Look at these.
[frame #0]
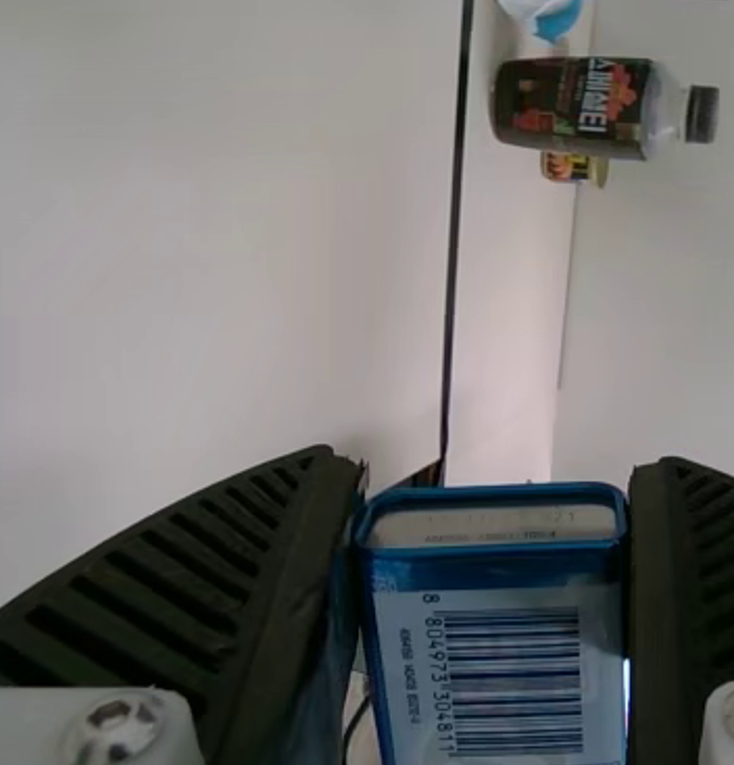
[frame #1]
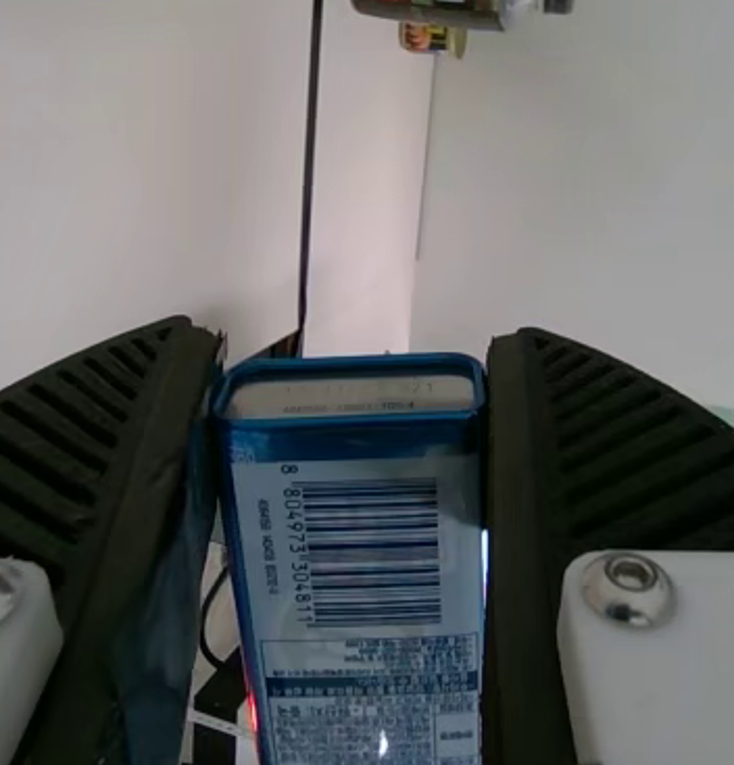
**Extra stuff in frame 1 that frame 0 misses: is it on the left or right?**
Right

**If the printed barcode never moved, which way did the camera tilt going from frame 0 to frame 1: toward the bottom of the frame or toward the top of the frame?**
Toward the bottom of the frame

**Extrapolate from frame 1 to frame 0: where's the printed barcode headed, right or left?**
Right

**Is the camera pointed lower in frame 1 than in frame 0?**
Yes

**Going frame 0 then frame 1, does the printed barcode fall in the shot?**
No

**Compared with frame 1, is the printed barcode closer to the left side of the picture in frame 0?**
No

